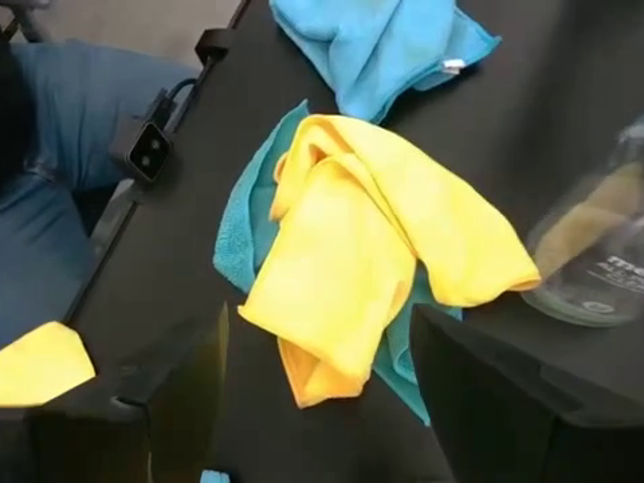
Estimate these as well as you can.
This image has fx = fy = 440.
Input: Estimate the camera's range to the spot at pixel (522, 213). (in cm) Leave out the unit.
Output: 35.2
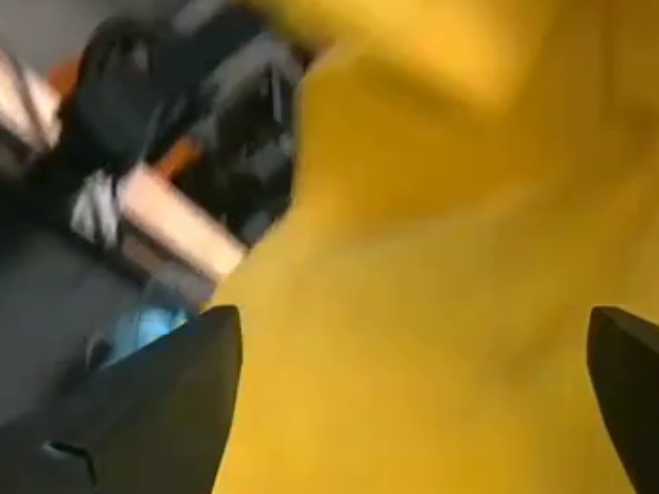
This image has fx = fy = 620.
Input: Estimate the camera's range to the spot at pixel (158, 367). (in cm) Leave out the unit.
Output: 7.9
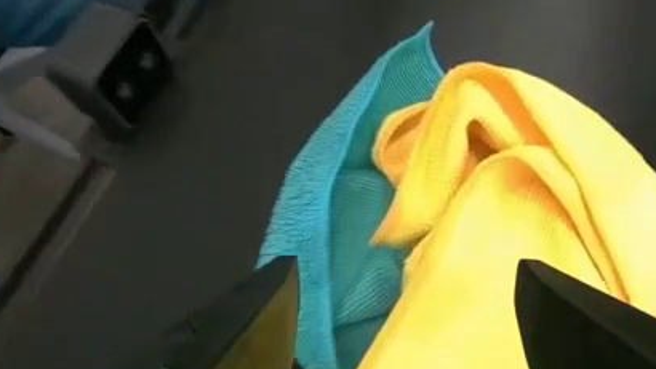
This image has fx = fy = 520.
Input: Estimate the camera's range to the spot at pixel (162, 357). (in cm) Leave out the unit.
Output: 6.5
